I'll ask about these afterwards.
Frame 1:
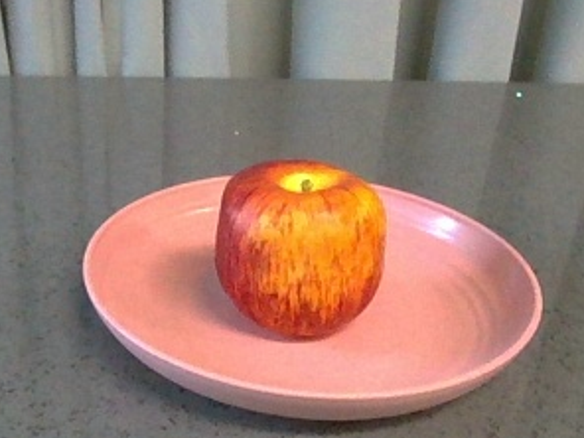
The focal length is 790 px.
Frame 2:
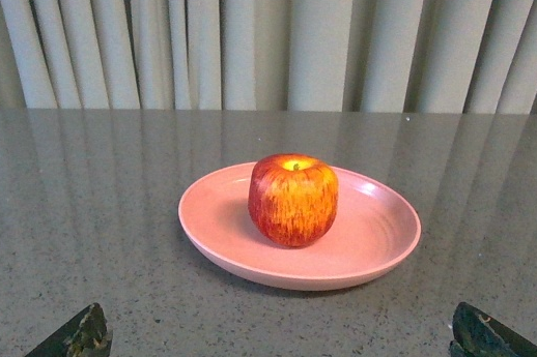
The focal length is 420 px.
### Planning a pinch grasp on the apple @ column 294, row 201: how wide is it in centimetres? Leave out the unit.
6.5

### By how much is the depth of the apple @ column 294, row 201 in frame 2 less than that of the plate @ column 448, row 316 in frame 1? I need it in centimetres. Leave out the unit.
5.1

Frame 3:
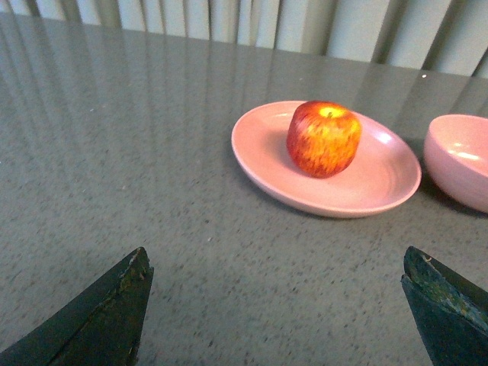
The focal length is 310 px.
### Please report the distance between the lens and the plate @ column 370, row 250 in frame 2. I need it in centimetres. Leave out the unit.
32.9

